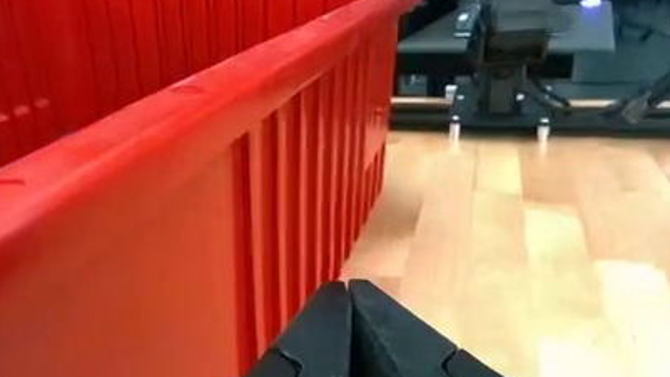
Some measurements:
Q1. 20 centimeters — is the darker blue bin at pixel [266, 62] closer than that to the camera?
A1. I'd need a view that shows the darker blue bin, and this one doesn't.

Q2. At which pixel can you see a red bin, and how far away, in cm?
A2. [142, 192], 10.7 centimeters

